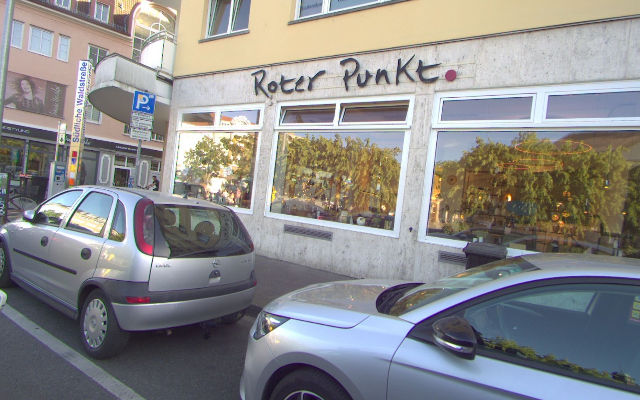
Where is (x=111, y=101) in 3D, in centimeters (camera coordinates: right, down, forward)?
(-637, -289, 1058)

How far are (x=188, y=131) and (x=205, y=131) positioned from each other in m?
0.65

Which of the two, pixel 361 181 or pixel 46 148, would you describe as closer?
pixel 361 181

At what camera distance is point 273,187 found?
311 inches

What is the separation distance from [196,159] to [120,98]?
8.52 feet

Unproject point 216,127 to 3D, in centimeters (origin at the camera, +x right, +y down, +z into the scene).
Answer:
(-270, -182, 901)

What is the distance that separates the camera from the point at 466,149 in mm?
10830

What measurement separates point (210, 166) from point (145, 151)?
1900 cm

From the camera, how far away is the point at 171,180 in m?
9.84

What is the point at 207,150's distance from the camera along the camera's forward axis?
35.6ft

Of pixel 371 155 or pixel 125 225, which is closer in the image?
pixel 125 225

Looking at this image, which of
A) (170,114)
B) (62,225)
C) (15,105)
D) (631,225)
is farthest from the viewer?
(15,105)

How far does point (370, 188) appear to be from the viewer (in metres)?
12.8

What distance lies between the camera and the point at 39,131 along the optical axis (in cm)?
2176

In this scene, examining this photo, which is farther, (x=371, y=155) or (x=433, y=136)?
(x=371, y=155)

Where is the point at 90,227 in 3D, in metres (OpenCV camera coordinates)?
(-2.30, 0.27, 3.45)

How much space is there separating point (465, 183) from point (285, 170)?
6.09 meters

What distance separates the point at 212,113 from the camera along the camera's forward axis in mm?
9203

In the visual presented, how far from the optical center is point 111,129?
2419cm

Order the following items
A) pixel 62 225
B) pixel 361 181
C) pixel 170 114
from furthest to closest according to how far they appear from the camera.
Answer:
pixel 361 181, pixel 170 114, pixel 62 225

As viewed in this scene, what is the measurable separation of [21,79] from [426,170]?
2605 centimetres

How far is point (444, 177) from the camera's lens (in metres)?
11.1

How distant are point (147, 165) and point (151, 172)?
2.05 feet
